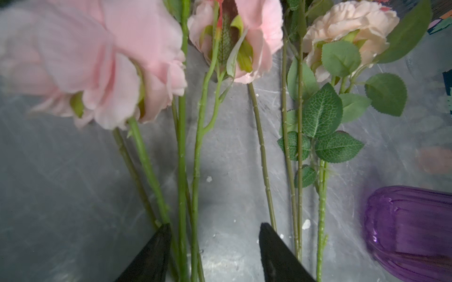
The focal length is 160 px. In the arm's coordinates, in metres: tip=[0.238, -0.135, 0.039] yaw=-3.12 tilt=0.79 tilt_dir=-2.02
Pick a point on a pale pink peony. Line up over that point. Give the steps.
Pale pink peony: pixel (71, 44)
Going straight down, the gripper lands at: (199, 222)
Offset right in the picture ≈ -0.072 m
Offset up in the picture ≈ 0.080 m
Picture right, in the arm's axes = (cos(yaw), sin(yaw)) = (cos(-3.12), sin(-3.12)) = (-1.000, -0.022)
Picture up, in the arm's axes = (-sin(yaw), cos(yaw)) = (0.022, -1.000)
Move = offset right × picture right + offset up × picture up = -0.072 × (-1.000, -0.022) + 0.080 × (0.022, -1.000) = (0.074, -0.078) m
Goal = tip + move = (0.238, -0.135) + (0.074, -0.078) = (0.312, -0.213) m
Distance to move = √(0.074² + (-0.078)²) = 0.108 m
Lined up already (within 0.02 m)? 0.108 ≥ 0.02, so no
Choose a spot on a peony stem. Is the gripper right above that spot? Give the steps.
Peony stem: pixel (269, 193)
Going straight down, the gripper lands at: (199, 222)
Offset right in the picture ≈ 0.069 m
Offset up in the picture ≈ 0.019 m
Picture right, in the arm's axes = (cos(yaw), sin(yaw)) = (cos(-3.12), sin(-3.12)) = (-1.000, -0.022)
Picture up, in the arm's axes = (-sin(yaw), cos(yaw)) = (0.022, -1.000)
Move = offset right × picture right + offset up × picture up = 0.069 × (-1.000, -0.022) + 0.019 × (0.022, -1.000) = (-0.069, -0.021) m
Goal = tip + move = (0.238, -0.135) + (-0.069, -0.021) = (0.169, -0.156) m
Distance to move = √((-0.069)² + (-0.021)²) = 0.072 m
Lined up (within 0.02 m)? 0.072 ≥ 0.02, so no
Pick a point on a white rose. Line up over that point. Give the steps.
White rose: pixel (350, 16)
Going straight down, the gripper lands at: (199, 222)
Offset right in the picture ≈ 0.123 m
Offset up in the picture ≈ 0.169 m
Picture right, in the arm's axes = (cos(yaw), sin(yaw)) = (cos(-3.12), sin(-3.12)) = (-1.000, -0.022)
Picture up, in the arm's axes = (-sin(yaw), cos(yaw)) = (0.022, -1.000)
Move = offset right × picture right + offset up × picture up = 0.123 × (-1.000, -0.022) + 0.169 × (0.022, -1.000) = (-0.119, -0.172) m
Goal = tip + move = (0.238, -0.135) + (-0.119, -0.172) = (0.119, -0.307) m
Distance to move = √((-0.119)² + (-0.172)²) = 0.209 m
Lined up already (within 0.02 m)? 0.209 ≥ 0.02, so no
